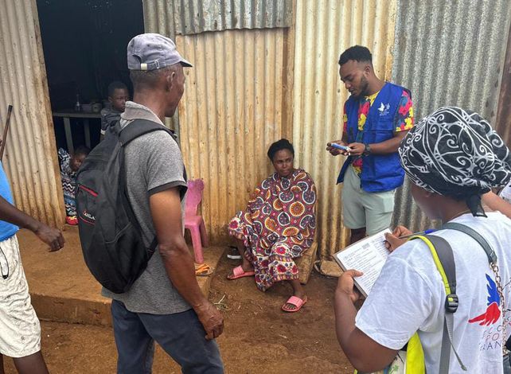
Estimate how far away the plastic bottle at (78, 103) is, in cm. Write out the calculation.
Endpoints: (78, 93), (78, 111)
Actual size ≈ 28.3 cm
Apparent size = 111 - 93 = 18 px
Focal length ≈ 400 px
Distance from the camera = focal length · actual size / apparent size = 400 · 28.3 / 18 = 628.9 cm
